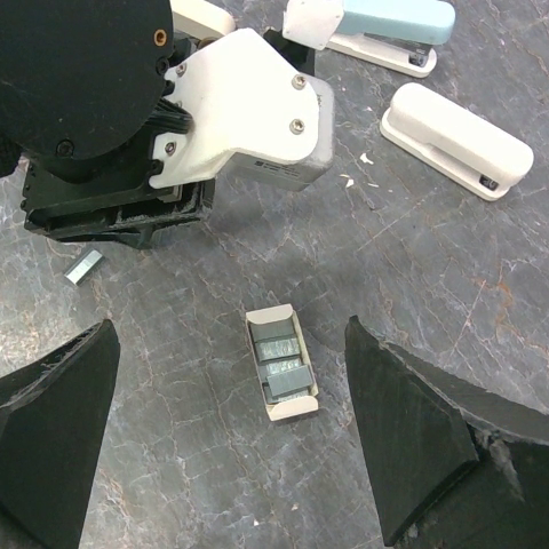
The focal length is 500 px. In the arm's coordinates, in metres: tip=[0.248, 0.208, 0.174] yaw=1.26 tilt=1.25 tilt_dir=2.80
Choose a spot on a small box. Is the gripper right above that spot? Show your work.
Small box: at (283, 363)
Where the gripper would land: (208, 398)
Offset right in the picture ~ 0.045 m
Offset up in the picture ~ 0.021 m
Picture right, in the arm's axes = (cos(yaw), sin(yaw)) = (cos(1.26), sin(1.26)) = (0.306, 0.952)
Picture up, in the arm's axes = (-sin(yaw), cos(yaw)) = (-0.952, 0.306)
Move = offset right * picture right + offset up * picture up = 0.045 * (0.306, 0.952) + 0.021 * (-0.952, 0.306) = (-0.006, 0.049) m
New position = tip + move = (0.248, 0.208) + (-0.006, 0.049) = (0.242, 0.257) m
Distance to move = sqrt((-0.006)**2 + 0.049**2) = 0.049 m
Lined up (within 0.02 m)? 0.049 >= 0.02, so no
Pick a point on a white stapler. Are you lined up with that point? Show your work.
White stapler: at (478, 154)
Where the gripper would land: (208, 398)
Offset right in the picture ~ 0.180 m
Offset up in the picture ~ 0.160 m
Picture right, in the arm's axes = (cos(yaw), sin(yaw)) = (cos(1.26), sin(1.26)) = (0.306, 0.952)
Picture up, in the arm's axes = (-sin(yaw), cos(yaw)) = (-0.952, 0.306)
Move = offset right * picture right + offset up * picture up = 0.180 * (0.306, 0.952) + 0.160 * (-0.952, 0.306) = (-0.097, 0.220) m
New position = tip + move = (0.248, 0.208) + (-0.097, 0.220) = (0.151, 0.428) m
Distance to move = sqrt((-0.097)**2 + 0.220**2) = 0.240 m
Lined up (within 0.02 m)? 0.240 >= 0.02, so no
